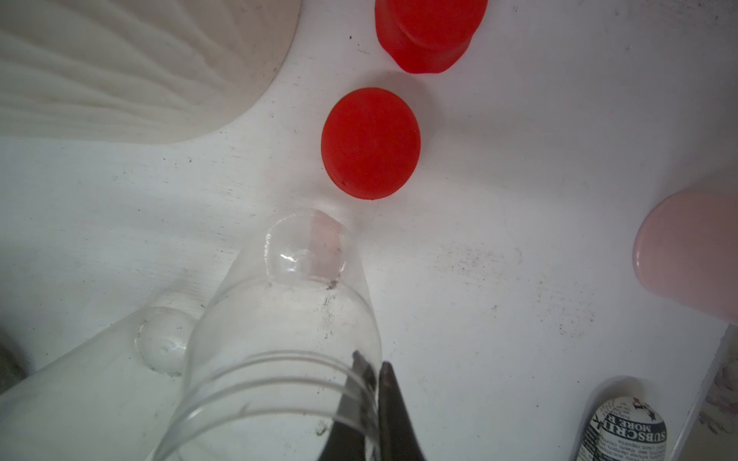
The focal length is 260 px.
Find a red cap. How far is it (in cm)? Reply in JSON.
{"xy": [370, 145], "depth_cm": 16.7}
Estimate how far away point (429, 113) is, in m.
0.19
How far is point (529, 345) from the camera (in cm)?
23.8
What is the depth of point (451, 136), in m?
0.20
